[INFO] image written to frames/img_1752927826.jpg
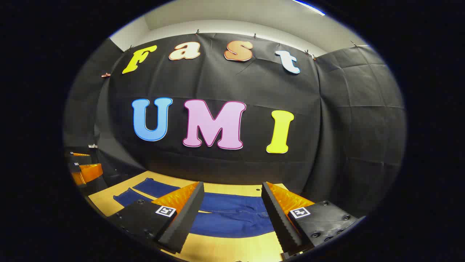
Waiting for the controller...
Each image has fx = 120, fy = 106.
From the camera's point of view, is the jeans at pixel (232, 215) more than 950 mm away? nope
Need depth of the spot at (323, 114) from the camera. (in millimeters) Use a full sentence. Seen from the camera, the spot at (323, 114) lies at a depth of 705 mm.
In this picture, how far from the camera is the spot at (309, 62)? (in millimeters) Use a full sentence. The picture puts the spot at (309, 62) at a depth of 717 mm.
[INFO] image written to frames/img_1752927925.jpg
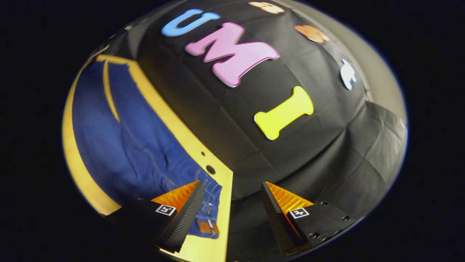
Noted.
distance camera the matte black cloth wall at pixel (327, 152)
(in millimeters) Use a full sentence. The distance from the camera to the matte black cloth wall at pixel (327, 152) is 549 mm.
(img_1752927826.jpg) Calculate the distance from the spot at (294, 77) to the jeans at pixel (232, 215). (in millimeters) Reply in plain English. Straight-line distance, the spot at (294, 77) to the jeans at pixel (232, 215): 1037 mm.
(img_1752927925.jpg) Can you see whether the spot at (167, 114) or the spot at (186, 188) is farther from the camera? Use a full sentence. Of the two, the spot at (167, 114) and the spot at (186, 188), the farther is the spot at (167, 114).
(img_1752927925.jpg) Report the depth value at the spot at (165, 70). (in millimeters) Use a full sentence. The spot at (165, 70) has a depth from the camera of 416 mm.
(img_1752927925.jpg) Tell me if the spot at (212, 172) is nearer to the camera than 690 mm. yep
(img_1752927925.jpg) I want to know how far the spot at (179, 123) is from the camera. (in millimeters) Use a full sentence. Seen from the camera, the spot at (179, 123) lies at a depth of 506 mm.
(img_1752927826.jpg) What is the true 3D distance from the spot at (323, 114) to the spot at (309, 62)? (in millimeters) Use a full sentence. The estimated distance from the spot at (309, 62) to the spot at (323, 114) is 588 mm.
